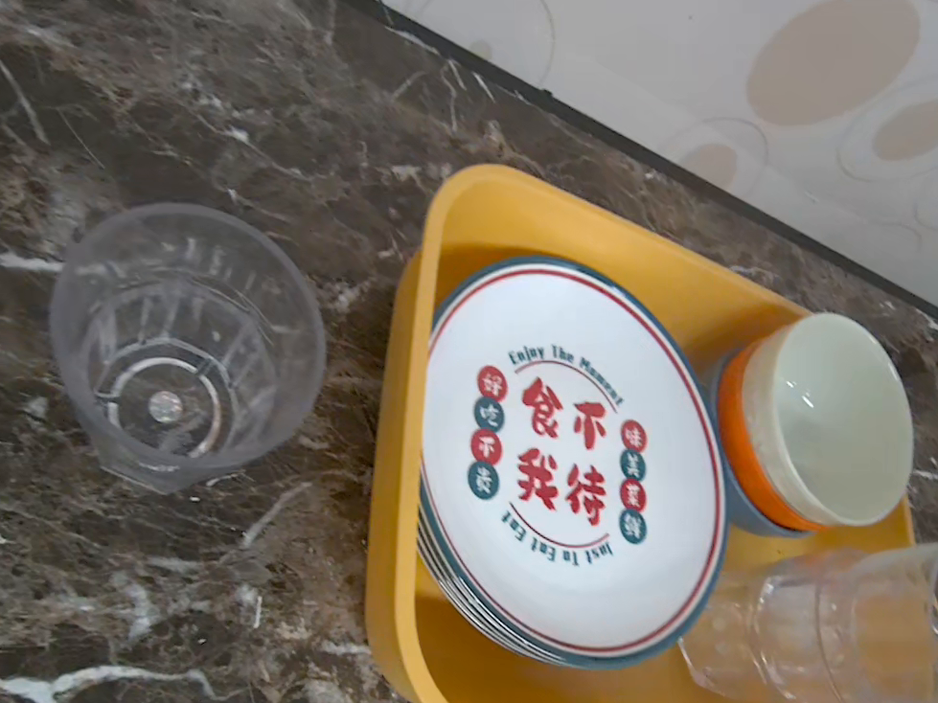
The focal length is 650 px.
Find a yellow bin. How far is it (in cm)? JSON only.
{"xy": [649, 700], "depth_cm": 35.7}
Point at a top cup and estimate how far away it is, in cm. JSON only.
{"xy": [815, 417], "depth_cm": 41.3}
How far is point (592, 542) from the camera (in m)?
0.34
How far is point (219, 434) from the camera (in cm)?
29.0
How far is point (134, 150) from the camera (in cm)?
30.5
